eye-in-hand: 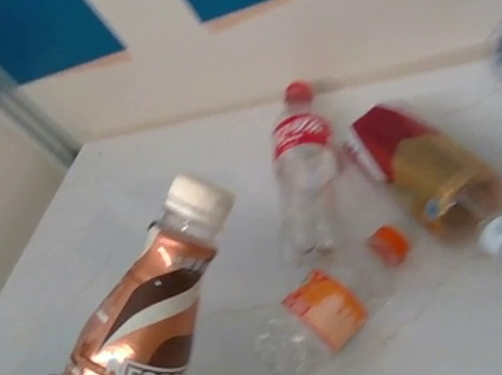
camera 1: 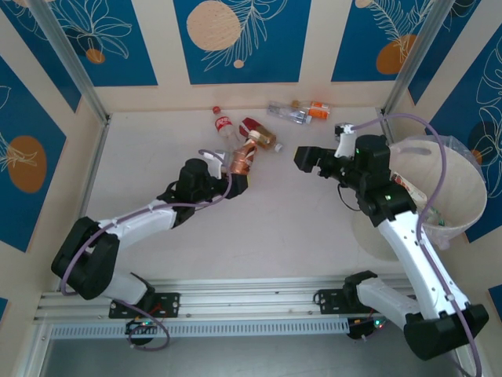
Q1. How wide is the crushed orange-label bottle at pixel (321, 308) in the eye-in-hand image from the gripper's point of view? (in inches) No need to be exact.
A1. approximately 2 in

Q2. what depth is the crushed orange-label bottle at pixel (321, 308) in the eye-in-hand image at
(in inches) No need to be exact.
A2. approximately 17 in

